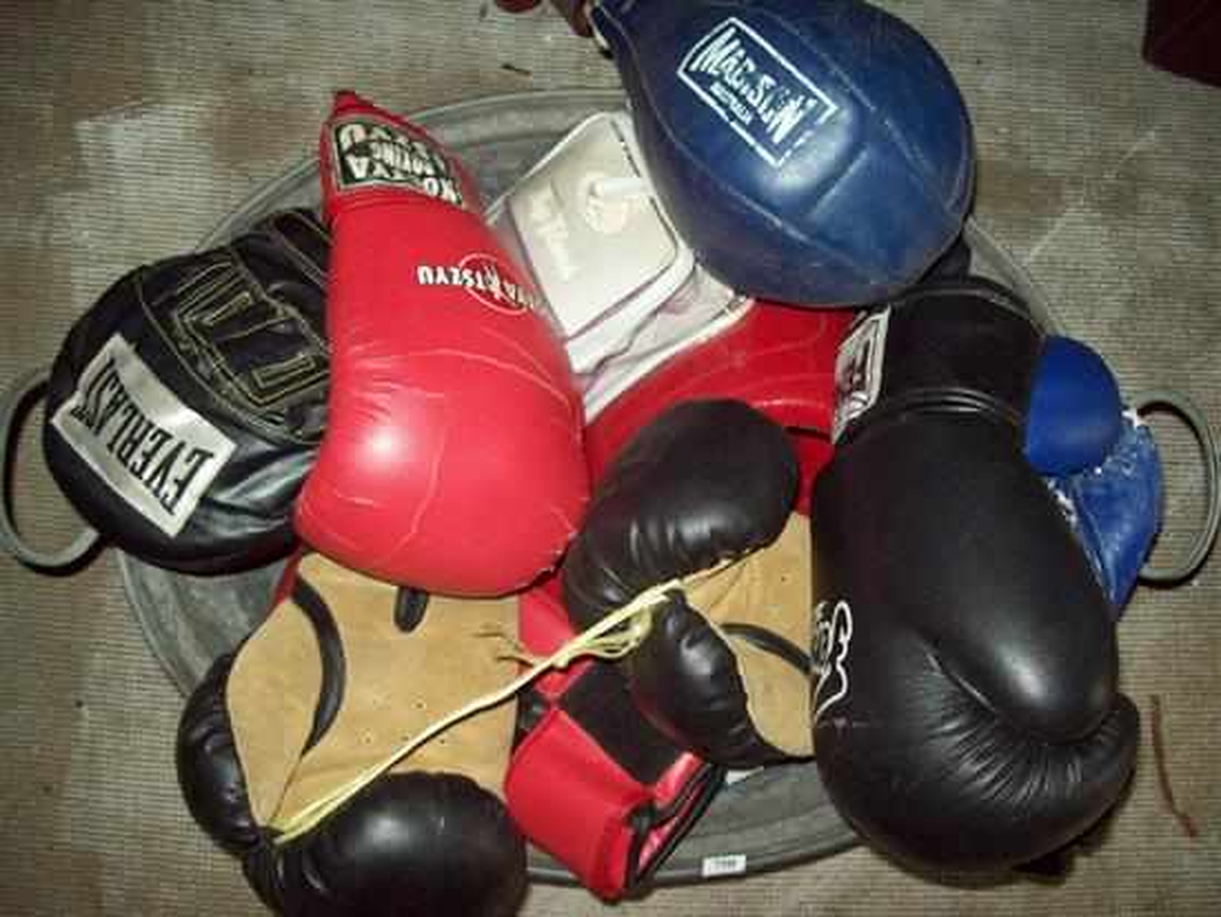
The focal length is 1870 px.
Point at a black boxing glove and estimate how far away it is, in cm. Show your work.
Location: (955, 602)
Endpoints: (920, 287), (991, 869)
Size in the image = √((991 − 920)² + (869 − 287)²) = 586 px
Physical size ≈ 29.9 cm
Depth = focal length × physical size ÷ size in the image = 1870 × 29.9 ÷ 586 = 95.4 cm
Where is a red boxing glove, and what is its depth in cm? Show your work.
Location: (434, 380)
Endpoints: (380, 109), (478, 593)
Size in the image = √((478 − 380)² + (593 − 109)²) = 494 px
Physical size ≈ 26.8 cm
Depth = focal length × physical size ÷ size in the image = 1870 × 26.8 ÷ 494 = 101.4 cm
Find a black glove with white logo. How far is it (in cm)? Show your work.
Location: (198, 398)
Endpoints: (132, 553), (283, 212)
Size in the image = √((283 − 132)² + (553 − 212)²) = 373 px
Physical size ≈ 20.8 cm
Depth = focal length × physical size ÷ size in the image = 1870 × 20.8 ÷ 373 = 104.3 cm
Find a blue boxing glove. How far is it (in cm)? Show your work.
Location: (1095, 462)
Endpoints: (1055, 338), (1122, 611)
Size in the image = √((1122 − 1055)² + (611 − 338)²) = 281 px
Physical size ≈ 16.7 cm
Depth = focal length × physical size ÷ size in the image = 1870 × 16.7 ÷ 281 = 111.1 cm
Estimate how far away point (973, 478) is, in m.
0.964
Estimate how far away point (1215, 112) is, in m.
1.469
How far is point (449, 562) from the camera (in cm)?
102.5
